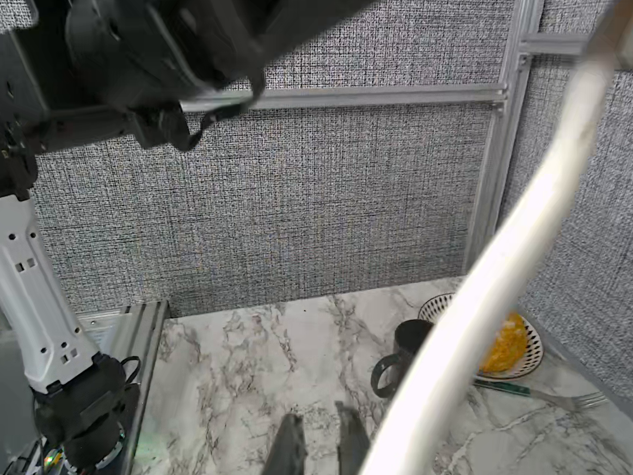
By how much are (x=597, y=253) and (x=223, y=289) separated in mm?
723

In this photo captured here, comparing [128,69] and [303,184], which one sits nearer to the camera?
[128,69]

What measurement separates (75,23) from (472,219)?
86.5cm

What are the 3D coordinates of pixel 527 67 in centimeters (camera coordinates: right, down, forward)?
(41.9, -31.5, 71.2)

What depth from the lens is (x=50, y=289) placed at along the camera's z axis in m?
0.392

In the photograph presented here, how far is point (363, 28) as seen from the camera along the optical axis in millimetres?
652

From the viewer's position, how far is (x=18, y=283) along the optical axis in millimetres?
368

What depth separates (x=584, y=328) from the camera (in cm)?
66.6

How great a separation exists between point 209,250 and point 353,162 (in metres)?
0.344

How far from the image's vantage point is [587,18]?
602 millimetres

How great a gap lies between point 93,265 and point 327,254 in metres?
0.473

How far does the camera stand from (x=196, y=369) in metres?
0.629

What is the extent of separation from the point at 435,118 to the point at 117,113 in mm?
680

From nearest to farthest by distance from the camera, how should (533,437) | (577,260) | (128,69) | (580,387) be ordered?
1. (128,69)
2. (533,437)
3. (580,387)
4. (577,260)

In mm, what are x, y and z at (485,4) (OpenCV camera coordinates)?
(320, -411, 677)

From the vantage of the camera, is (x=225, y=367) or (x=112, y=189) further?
(x=112, y=189)

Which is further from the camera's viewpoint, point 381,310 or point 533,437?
point 381,310

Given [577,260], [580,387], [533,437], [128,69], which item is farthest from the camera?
[577,260]

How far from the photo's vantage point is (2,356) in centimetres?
64.7

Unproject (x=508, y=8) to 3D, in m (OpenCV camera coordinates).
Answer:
(0.369, -0.411, 0.687)

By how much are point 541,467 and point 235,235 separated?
61.5cm

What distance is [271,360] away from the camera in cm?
64.5

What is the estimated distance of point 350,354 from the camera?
0.658 meters
